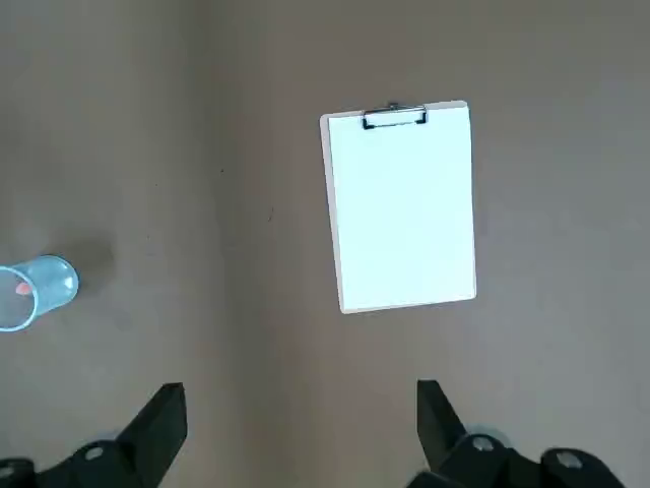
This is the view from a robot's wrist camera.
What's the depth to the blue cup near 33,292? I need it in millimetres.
about 514 mm

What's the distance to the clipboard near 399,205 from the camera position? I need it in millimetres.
about 606 mm

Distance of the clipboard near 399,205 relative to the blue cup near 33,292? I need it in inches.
about 20.6 in

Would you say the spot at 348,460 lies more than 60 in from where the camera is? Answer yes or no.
no

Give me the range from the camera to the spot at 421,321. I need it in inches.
about 25.1 in

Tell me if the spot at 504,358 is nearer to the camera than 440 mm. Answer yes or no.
no

